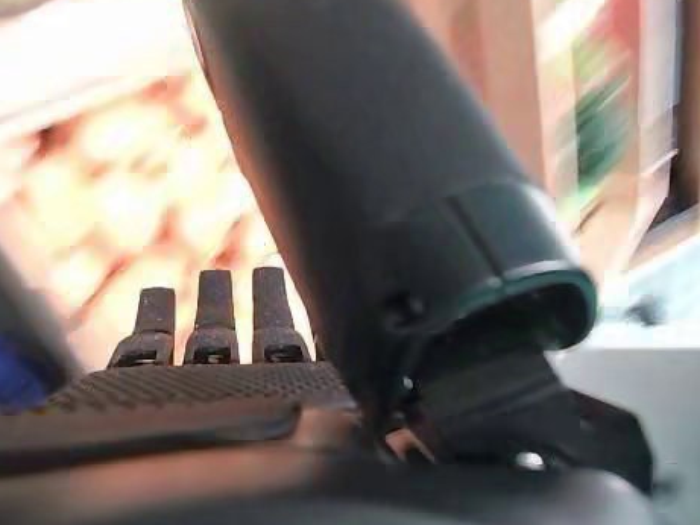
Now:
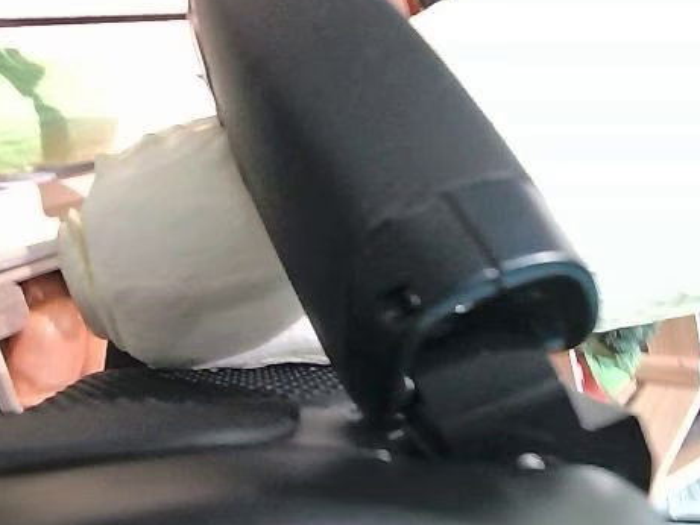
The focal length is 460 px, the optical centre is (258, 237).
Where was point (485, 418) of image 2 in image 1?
on the gripper
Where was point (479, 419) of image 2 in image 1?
on the gripper
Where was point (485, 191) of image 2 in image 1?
on the gripper
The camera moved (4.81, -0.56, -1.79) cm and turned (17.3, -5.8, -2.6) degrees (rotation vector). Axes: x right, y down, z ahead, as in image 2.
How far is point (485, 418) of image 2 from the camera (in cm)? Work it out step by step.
Same point in image 1: it moves with the camera, so can't triangulate
Depth by eye ~ 5.6 cm
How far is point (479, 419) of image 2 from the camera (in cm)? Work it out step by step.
Same point in image 1: it moves with the camera, so can't triangulate
Depth by eye ~ 5.6 cm
